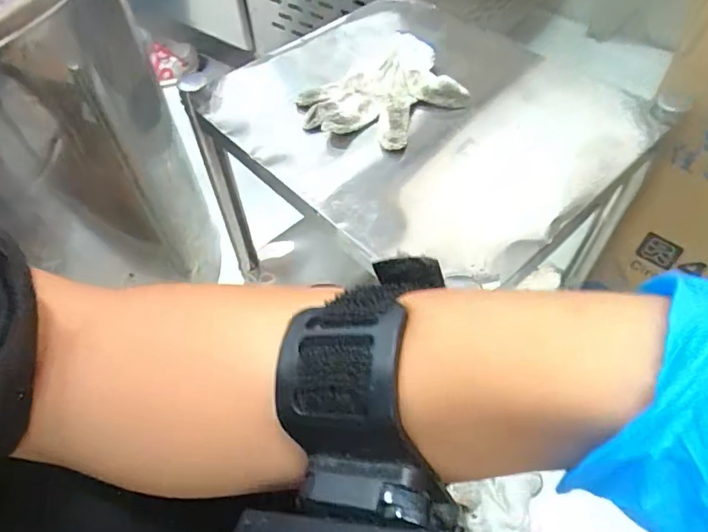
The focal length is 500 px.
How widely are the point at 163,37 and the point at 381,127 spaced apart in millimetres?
858

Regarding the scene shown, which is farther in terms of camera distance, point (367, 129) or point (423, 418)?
point (367, 129)

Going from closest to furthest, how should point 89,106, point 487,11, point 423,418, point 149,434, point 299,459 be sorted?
point 423,418 < point 299,459 < point 149,434 < point 89,106 < point 487,11

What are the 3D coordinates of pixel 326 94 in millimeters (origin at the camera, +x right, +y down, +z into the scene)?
(-28, -176, 512)

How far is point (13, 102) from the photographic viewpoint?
0.489 metres

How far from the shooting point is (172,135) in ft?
2.227

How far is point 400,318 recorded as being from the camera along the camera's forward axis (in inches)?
4.99

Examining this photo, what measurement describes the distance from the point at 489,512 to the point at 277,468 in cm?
53.1

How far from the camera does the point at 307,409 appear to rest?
0.128 m

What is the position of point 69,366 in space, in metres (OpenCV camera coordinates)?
(-0.096, 0.034, 0.172)

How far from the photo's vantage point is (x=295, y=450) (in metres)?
0.143

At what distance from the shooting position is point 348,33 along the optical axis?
1.930ft

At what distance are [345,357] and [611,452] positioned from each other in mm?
61

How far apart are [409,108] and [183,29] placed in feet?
2.492

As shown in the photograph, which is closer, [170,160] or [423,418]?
[423,418]

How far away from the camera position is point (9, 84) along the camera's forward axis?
48.2 centimetres

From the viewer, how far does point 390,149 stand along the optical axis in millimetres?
470

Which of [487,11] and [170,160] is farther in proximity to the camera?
[487,11]

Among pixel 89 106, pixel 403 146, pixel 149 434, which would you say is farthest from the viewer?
pixel 89 106

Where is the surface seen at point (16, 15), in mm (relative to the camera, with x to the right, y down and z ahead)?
(-276, -205, 408)

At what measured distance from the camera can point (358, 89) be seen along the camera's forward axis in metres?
0.523

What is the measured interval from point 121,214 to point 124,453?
46.0cm

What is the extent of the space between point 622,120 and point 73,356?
0.482m
